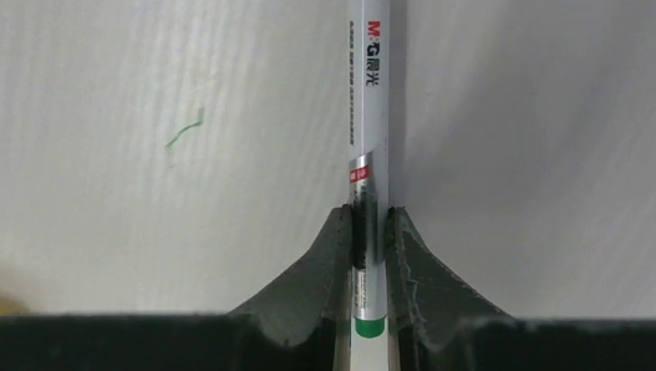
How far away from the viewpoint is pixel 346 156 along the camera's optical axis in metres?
0.149

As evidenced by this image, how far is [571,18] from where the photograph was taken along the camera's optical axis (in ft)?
0.406

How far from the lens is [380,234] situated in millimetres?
147

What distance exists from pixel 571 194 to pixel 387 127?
0.176ft

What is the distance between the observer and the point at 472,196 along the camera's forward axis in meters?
0.147

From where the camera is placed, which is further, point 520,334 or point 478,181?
point 478,181

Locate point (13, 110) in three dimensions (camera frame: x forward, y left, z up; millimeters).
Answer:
(161, 90, 22)

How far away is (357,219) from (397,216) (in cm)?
1.5

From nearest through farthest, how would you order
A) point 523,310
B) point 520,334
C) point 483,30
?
point 520,334
point 483,30
point 523,310

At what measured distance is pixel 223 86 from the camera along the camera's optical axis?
147mm

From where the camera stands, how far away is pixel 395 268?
10.2 cm

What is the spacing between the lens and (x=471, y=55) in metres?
0.132

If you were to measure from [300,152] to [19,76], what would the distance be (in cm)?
8.2

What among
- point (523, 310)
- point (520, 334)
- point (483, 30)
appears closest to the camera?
point (520, 334)

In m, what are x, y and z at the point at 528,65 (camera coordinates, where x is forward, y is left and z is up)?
(0.130, -0.051, 0.030)

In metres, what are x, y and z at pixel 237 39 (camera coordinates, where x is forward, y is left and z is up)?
(0.141, 0.023, 0.038)

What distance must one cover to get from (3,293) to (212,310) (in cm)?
7.2

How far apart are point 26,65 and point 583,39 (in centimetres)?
14.9

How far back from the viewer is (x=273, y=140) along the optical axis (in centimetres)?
15.1

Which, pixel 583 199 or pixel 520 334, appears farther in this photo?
pixel 583 199

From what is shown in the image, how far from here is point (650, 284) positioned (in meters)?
0.147

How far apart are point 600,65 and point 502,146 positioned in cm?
3.2

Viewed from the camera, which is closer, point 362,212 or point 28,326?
point 28,326
